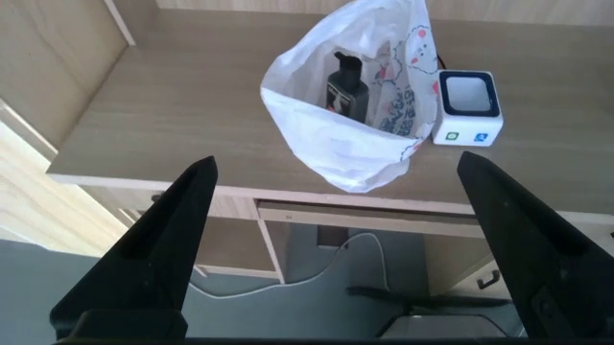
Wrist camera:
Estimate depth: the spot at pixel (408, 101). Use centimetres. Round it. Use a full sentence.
From where the picture was taken, the spot at pixel (408, 101) is about 53 cm away.
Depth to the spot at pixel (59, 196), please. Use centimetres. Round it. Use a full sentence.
Relative to the camera, the spot at pixel (59, 196) sits at a depth of 69 cm.
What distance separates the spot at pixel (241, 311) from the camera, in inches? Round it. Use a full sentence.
In this image, the depth of the spot at pixel (241, 311) is roughly 42 in.
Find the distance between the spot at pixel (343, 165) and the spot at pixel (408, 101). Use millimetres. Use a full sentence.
The direct distance between the spot at pixel (343, 165) and the spot at pixel (408, 101) works out to 187 mm.
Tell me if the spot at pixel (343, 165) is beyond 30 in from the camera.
nope
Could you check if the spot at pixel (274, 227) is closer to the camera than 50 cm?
nope
